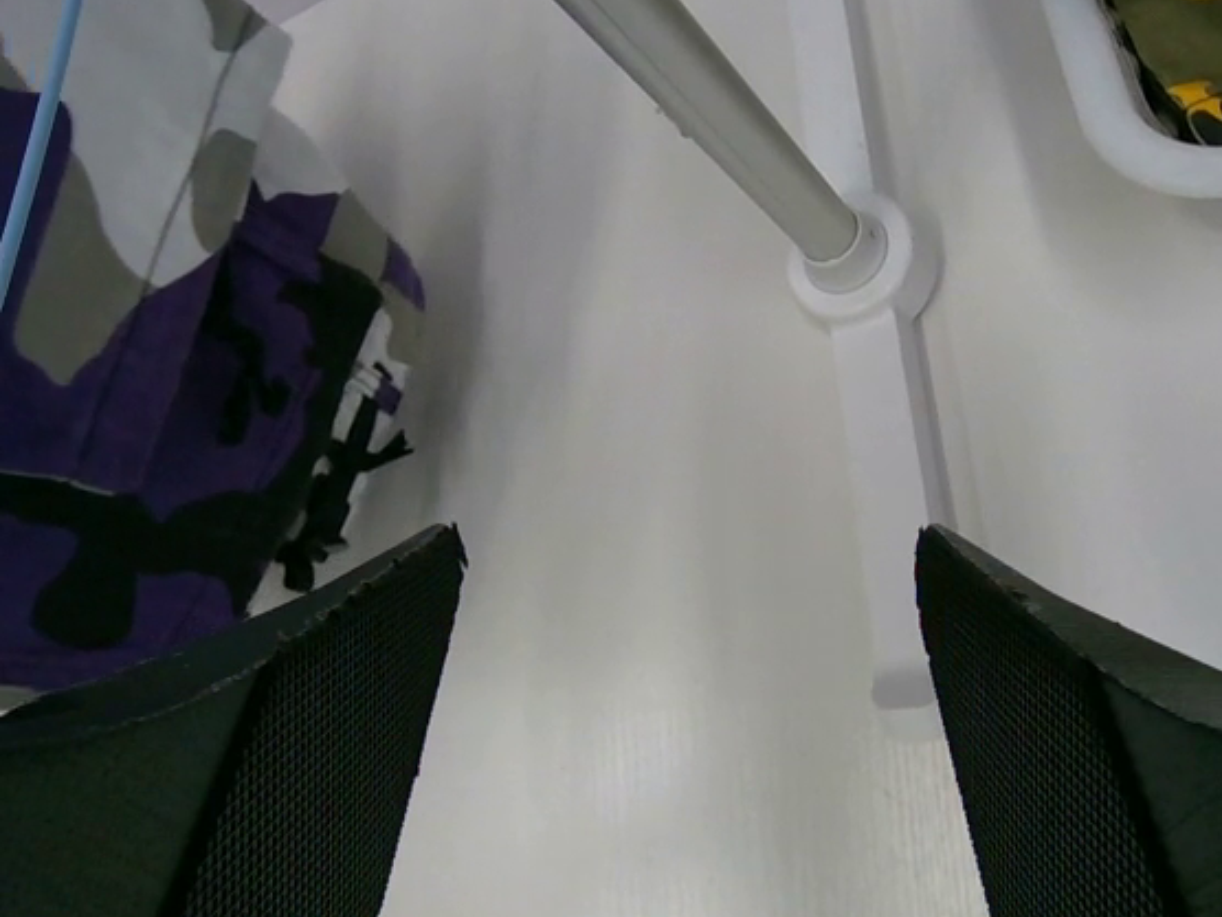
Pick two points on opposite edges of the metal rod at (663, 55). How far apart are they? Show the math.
Physical size ≈ 2.2 cm
Opposite edges: (637, 82), (697, 23)
Size in pixels = √((697 − 637)² + (82 − 23)²) = 84 px
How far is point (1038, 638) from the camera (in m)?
0.096
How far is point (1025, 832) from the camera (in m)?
0.100
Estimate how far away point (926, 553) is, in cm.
14.4
